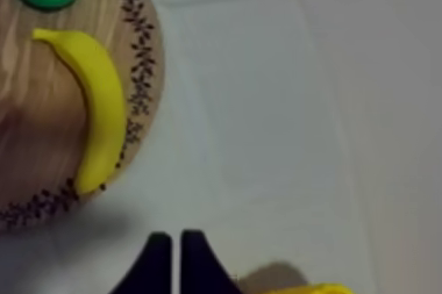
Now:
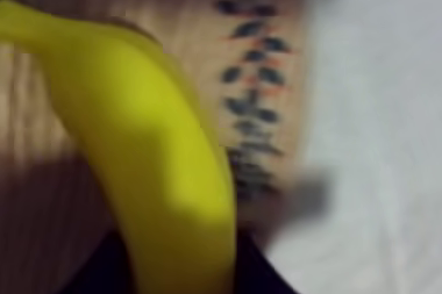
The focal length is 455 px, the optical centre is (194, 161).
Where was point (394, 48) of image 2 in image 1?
[208, 73]
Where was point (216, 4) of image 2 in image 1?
[132, 44]
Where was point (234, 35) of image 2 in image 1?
[137, 55]
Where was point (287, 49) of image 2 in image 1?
[157, 62]
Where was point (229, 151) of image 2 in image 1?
[132, 95]
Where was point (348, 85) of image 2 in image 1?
[185, 85]
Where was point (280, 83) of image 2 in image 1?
[153, 74]
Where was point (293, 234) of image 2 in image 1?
[159, 144]
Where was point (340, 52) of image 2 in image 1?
[181, 71]
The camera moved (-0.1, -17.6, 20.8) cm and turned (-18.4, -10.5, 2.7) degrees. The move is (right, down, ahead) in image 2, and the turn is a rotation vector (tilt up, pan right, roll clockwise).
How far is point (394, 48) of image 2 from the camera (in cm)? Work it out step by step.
Match in image 1: (208, 73)
Lens distortion: too large to triangulate
Estimated depth ≈ 17.5 cm
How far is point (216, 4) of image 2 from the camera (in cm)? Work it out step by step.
Match in image 1: (132, 44)
Lens distortion: too large to triangulate
Estimated depth ≈ 13.9 cm
